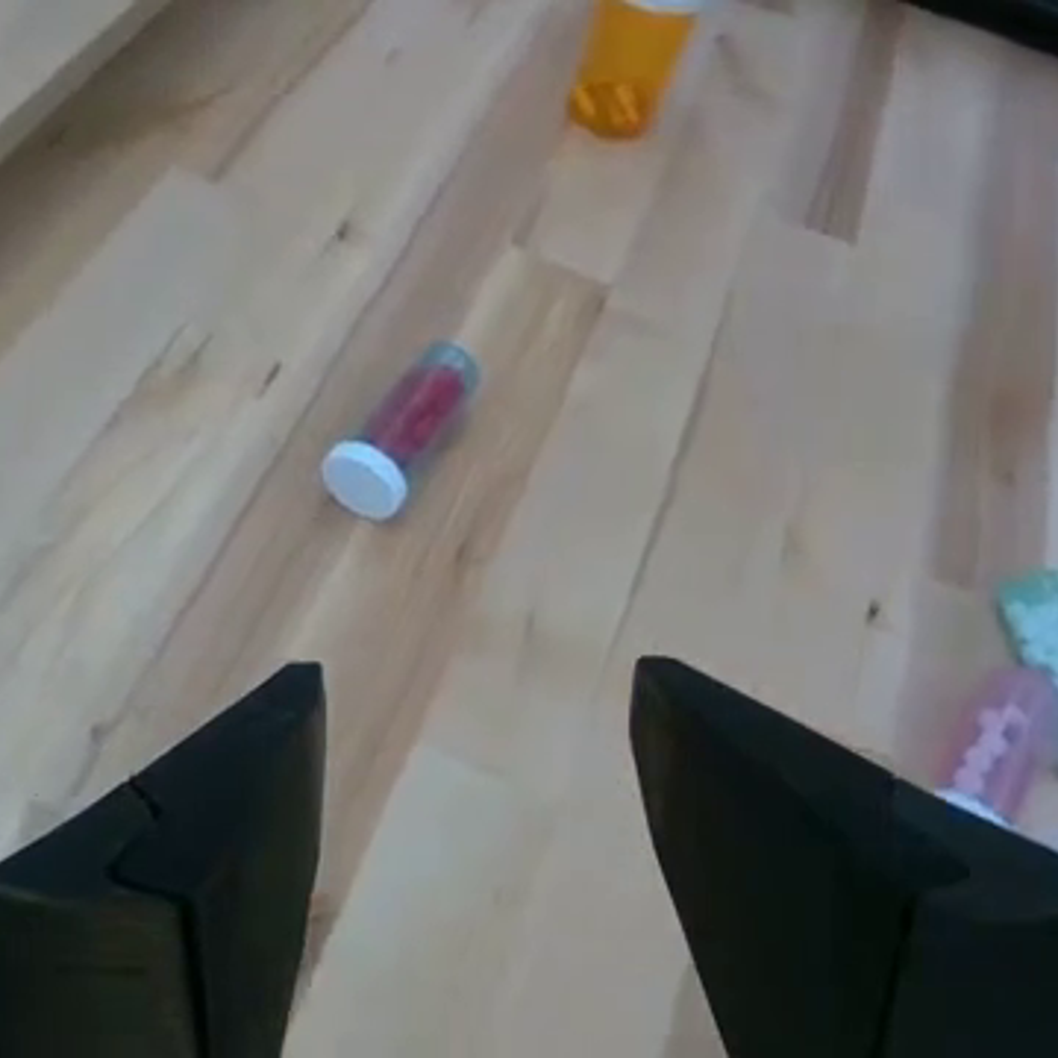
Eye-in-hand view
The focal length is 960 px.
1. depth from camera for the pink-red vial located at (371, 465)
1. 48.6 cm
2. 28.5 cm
2. 28.5 cm
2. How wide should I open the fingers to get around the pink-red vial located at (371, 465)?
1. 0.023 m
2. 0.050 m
1. 0.023 m
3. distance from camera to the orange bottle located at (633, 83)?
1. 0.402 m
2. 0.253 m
1. 0.402 m
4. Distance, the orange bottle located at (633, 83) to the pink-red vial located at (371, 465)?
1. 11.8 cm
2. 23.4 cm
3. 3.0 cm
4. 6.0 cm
2. 23.4 cm
